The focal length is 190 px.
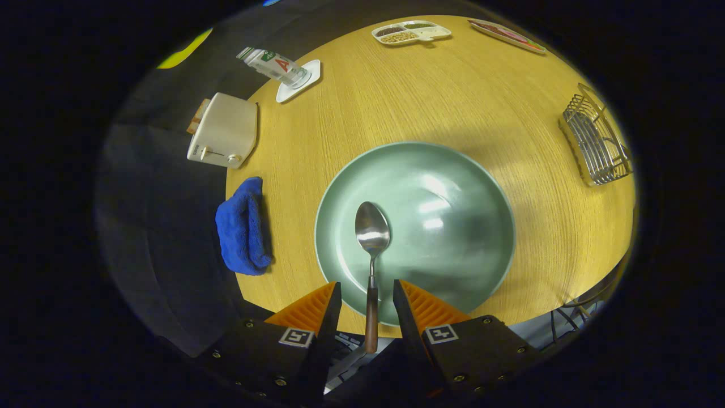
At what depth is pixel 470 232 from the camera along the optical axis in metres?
0.140

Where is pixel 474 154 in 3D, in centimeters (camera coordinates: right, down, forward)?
(10.1, -6.0, 14.5)

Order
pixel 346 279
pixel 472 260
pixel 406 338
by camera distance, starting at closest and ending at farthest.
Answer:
pixel 406 338, pixel 472 260, pixel 346 279

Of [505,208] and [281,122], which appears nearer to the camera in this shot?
[505,208]

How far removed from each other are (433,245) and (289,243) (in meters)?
0.198

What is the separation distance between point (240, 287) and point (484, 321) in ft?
1.724

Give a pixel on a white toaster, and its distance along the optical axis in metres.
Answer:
(224, 130), 0.255 metres

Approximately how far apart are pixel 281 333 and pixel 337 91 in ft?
1.061

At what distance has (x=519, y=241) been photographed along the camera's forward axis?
0.122 m

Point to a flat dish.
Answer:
[507,35]

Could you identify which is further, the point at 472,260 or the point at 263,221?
the point at 263,221

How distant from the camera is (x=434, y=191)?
6.18 inches

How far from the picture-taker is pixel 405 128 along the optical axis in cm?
17.8

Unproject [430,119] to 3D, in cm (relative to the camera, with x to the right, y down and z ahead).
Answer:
(6.8, -11.1, 16.5)

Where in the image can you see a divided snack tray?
[410, 32]

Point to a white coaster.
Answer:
(312, 72)

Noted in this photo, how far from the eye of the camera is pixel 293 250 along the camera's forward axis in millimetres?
249

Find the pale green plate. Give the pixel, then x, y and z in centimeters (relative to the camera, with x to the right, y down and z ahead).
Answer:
(453, 187), at (7.6, -2.4, 14.7)

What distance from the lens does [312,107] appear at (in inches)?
9.78

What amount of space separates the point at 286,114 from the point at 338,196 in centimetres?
24.6

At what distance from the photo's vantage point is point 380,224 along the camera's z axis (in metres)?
0.176

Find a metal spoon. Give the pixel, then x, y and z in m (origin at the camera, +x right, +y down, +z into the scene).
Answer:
(372,229), at (0.006, 0.020, 0.178)

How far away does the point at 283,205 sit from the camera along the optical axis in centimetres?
26.3
